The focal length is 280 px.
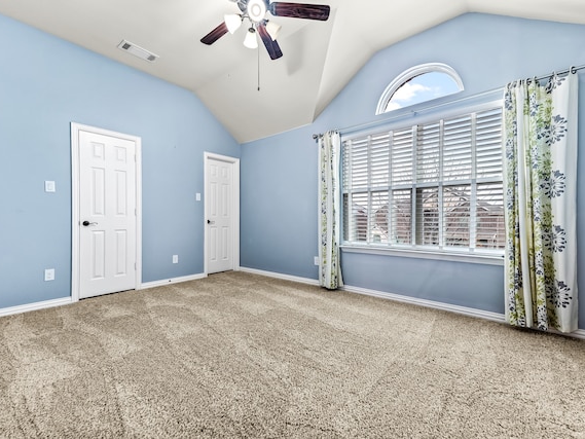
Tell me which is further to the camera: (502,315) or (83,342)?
(502,315)

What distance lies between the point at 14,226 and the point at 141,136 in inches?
70.0

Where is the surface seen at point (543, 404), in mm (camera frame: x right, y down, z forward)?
(1337, 991, 1539)

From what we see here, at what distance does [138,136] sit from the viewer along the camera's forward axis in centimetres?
377

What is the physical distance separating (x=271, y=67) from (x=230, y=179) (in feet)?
6.92

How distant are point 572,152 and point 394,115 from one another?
1.62 m

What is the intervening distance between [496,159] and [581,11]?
1.18m

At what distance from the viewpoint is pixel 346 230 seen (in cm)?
394

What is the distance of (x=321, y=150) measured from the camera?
155 inches

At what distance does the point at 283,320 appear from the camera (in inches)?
106

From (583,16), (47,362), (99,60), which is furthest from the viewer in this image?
(99,60)

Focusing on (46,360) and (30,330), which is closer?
(46,360)

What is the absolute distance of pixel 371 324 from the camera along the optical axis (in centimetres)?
262

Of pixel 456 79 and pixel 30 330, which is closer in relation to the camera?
pixel 30 330

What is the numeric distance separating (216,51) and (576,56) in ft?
11.6

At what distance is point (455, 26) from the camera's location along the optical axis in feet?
9.64

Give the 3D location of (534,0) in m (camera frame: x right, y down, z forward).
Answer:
(1.93, -1.75, 2.31)

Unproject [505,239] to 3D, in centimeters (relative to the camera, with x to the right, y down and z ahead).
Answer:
(197, 18, 266)

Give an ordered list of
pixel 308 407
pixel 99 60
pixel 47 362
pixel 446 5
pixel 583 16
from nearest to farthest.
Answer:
1. pixel 308 407
2. pixel 47 362
3. pixel 583 16
4. pixel 446 5
5. pixel 99 60

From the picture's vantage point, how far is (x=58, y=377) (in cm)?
165

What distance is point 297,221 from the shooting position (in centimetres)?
436

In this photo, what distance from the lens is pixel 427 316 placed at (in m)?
2.86

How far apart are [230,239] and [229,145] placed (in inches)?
67.1
